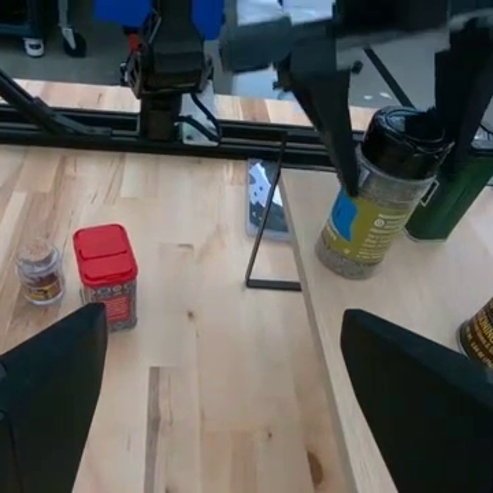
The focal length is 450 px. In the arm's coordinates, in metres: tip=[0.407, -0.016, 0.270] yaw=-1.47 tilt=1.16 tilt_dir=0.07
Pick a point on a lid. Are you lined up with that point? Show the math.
Lid: at (103, 248)
Spot straight below the gripper: below the picture
Gap right in the picture ≈ -0.069 m
Gap up in the picture ≈ 0.213 m
Picture right, in the arm's axes = (cos(yaw), sin(yaw)) = (cos(-1.47), sin(-1.47)) = (0.101, -0.995)
Picture up, in the arm's axes = (-sin(yaw), cos(yaw)) = (0.995, 0.101)
Move = gap right × picture right + gap up × picture up = -0.069 × (0.101, -0.995) + 0.213 × (0.995, 0.101) = (0.205, 0.090) m
Target = tip + move = (0.407, -0.016) + (0.205, 0.090) = (0.612, 0.074) m
Length of the move = √(0.205² + 0.090²) = 0.224 m
Lined up (within 0.02 m)? 0.224 ≥ 0.02, so no
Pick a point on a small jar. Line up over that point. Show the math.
Small jar: at (39, 259)
Spot straight below the gripper: below the picture
Gap right in the picture ≈ -0.128 m
Gap up in the picture ≈ 0.217 m
Picture right, in the arm's axes = (cos(yaw), sin(yaw)) = (cos(-1.47), sin(-1.47)) = (0.101, -0.995)
Picture up, in the arm's axes = (-sin(yaw), cos(yaw)) = (0.995, 0.101)
Move = gap right × picture right + gap up × picture up = -0.128 × (0.101, -0.995) + 0.217 × (0.995, 0.101) = (0.203, 0.149) m
Target = tip + move = (0.407, -0.016) + (0.203, 0.149) = (0.610, 0.133) m
Length of the move = √(0.203² + 0.149²) = 0.252 m
Lined up already (within 0.02 m)? 0.252 ≥ 0.02, so no
